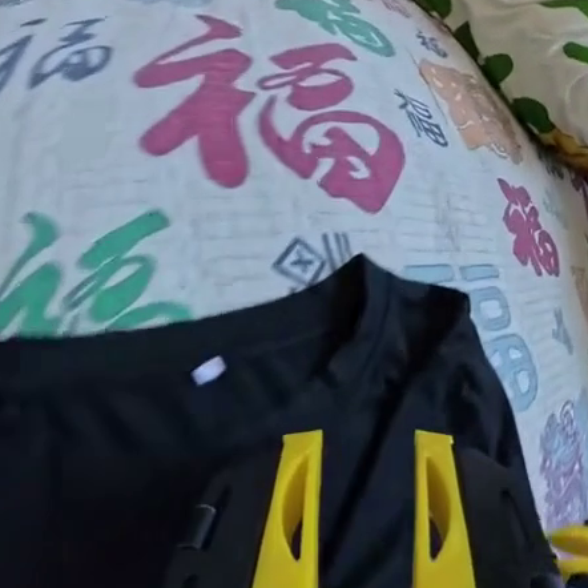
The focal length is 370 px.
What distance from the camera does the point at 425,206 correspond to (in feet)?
1.032

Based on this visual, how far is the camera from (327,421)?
0.195m

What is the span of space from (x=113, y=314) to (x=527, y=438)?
1.084 ft

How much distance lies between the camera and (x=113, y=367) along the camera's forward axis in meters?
0.165

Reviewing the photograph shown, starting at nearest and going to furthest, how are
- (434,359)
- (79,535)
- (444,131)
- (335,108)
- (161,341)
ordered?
1. (79,535)
2. (161,341)
3. (434,359)
4. (335,108)
5. (444,131)

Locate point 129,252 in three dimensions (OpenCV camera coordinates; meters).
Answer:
(-0.086, -0.026, 0.197)

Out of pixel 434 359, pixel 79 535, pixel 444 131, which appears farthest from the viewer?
pixel 444 131

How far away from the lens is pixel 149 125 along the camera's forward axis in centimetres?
23.6

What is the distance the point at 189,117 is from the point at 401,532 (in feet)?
0.996

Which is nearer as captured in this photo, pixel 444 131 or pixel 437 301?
pixel 437 301

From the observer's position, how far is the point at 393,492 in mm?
191

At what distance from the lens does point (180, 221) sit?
21.5 cm

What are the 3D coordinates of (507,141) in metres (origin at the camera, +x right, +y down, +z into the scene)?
(0.285, -0.241, 0.480)

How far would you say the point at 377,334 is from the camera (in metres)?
0.225

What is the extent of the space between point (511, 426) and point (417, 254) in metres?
0.156

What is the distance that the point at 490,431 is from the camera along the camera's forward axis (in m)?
0.229

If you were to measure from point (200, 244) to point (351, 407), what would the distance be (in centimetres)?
12.6

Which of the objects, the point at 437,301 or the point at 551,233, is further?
the point at 551,233

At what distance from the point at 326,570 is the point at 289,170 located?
9.90 inches

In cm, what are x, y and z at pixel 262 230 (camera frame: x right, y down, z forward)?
(-1.9, -3.9, 23.3)

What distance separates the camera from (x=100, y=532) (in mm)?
132

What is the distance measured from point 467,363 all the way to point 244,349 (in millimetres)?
152

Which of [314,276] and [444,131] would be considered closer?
[314,276]
